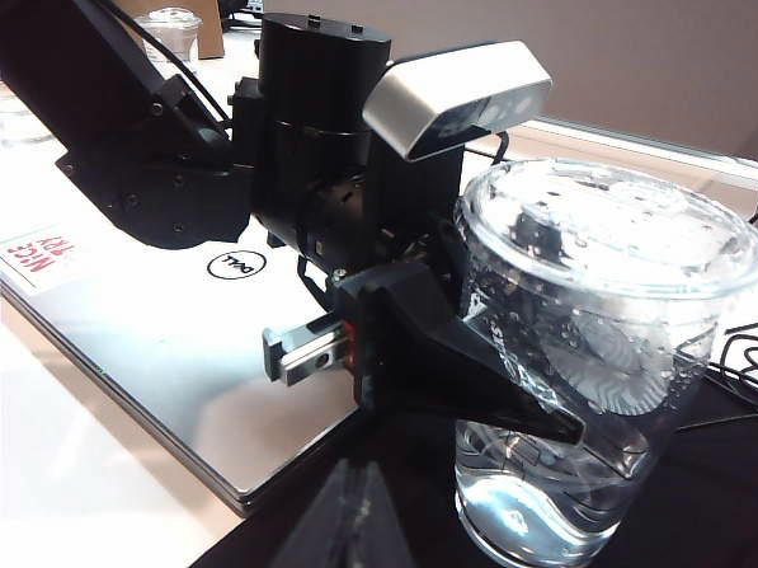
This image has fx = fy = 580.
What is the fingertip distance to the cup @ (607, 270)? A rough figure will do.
around 4 inches
